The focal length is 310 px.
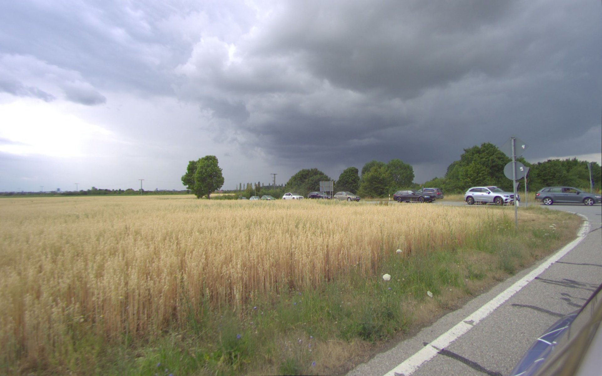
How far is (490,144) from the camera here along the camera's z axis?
5717 cm

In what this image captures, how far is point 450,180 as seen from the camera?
56.4m

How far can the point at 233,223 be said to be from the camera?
6167 mm

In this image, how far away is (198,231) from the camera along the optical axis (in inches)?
204

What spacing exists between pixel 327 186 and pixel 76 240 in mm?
36852

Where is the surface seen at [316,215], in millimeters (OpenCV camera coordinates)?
(519, 810, 8386)

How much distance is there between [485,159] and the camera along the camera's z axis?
5553 centimetres

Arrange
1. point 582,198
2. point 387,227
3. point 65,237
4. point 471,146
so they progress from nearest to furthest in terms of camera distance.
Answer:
point 65,237 → point 387,227 → point 582,198 → point 471,146

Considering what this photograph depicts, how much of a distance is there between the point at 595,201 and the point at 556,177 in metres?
41.1

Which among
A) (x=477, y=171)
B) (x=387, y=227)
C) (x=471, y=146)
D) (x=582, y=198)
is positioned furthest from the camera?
(x=471, y=146)

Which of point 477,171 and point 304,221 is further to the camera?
point 477,171

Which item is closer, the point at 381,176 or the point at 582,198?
the point at 582,198

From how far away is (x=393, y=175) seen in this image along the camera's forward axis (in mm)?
62430

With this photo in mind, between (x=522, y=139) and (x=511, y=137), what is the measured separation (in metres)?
0.30

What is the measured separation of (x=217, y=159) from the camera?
57299 millimetres

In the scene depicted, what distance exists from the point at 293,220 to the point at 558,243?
20.8 ft

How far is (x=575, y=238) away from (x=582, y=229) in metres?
2.30

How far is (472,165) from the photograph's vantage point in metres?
55.9

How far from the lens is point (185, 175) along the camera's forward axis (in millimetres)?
60071

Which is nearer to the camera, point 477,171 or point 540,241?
point 540,241

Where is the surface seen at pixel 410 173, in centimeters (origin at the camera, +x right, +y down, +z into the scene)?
(2268, -220, 6220)

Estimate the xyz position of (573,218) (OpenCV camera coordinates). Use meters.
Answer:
(11.39, 1.36, 12.81)

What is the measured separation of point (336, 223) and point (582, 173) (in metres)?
70.7
